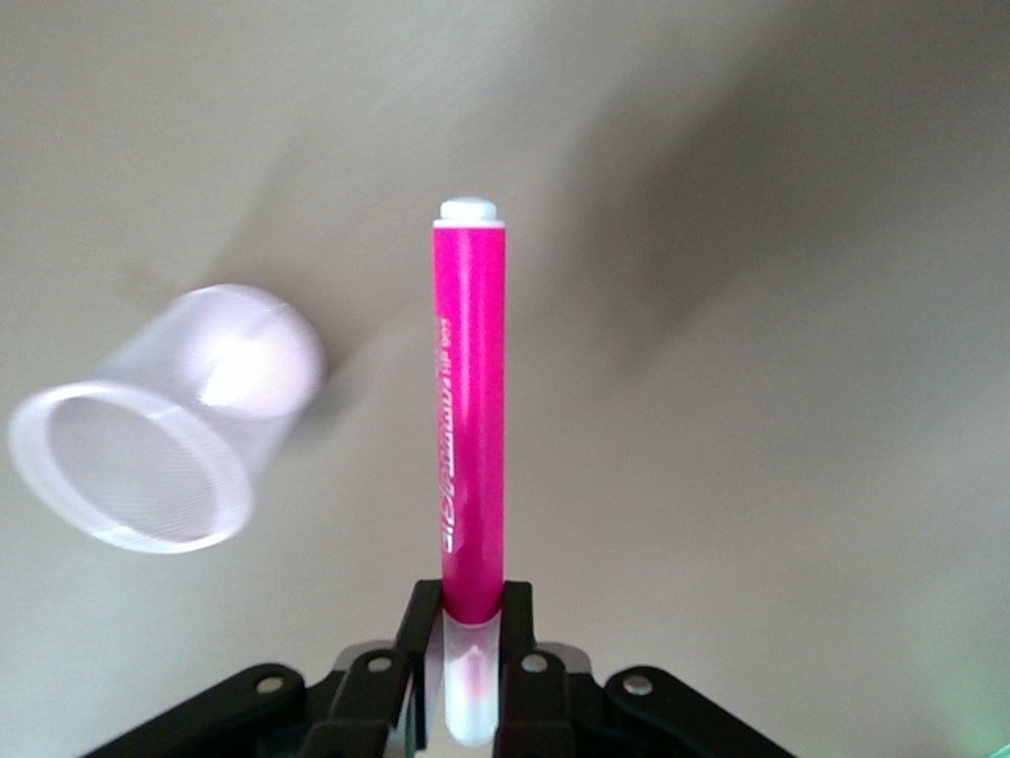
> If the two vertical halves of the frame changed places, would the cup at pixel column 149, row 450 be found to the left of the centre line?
no
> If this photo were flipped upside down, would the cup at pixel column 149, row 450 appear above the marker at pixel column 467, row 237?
yes
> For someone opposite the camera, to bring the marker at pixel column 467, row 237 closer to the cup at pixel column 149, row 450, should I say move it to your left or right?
right
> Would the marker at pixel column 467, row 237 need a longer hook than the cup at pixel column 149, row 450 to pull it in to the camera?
no
